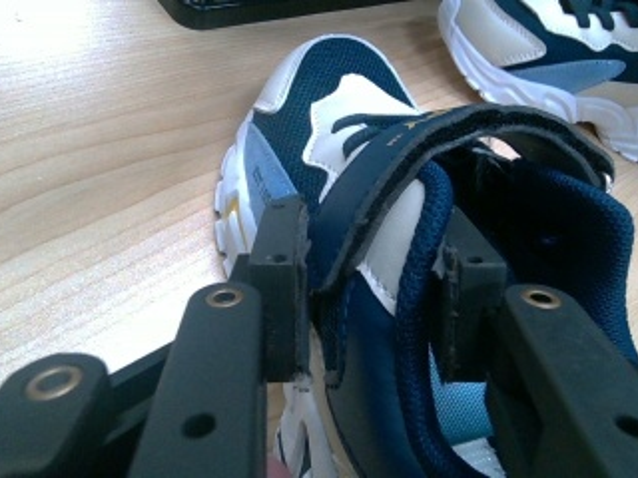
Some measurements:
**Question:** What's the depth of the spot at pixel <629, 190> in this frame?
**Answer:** 284 millimetres

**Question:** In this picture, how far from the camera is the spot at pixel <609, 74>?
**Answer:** 259 millimetres

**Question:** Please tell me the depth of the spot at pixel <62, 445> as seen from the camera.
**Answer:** 50 millimetres

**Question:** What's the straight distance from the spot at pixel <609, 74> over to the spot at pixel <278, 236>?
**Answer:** 271 millimetres

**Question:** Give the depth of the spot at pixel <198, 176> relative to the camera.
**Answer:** 182 millimetres

